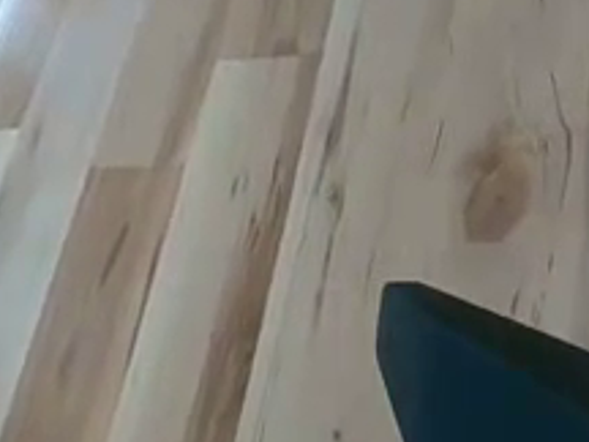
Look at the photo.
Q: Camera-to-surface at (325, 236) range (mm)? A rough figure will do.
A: Approx. 301 millimetres
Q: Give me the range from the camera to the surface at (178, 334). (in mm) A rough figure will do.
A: Approx. 301 millimetres
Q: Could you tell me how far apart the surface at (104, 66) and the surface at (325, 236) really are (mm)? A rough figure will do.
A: Approx. 135 millimetres
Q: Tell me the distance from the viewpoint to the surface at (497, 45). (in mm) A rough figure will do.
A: Approx. 315 millimetres
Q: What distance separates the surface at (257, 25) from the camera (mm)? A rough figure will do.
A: Approx. 355 millimetres
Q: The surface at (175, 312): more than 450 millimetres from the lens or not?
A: No
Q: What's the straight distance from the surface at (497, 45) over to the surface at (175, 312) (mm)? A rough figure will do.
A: Approx. 140 millimetres
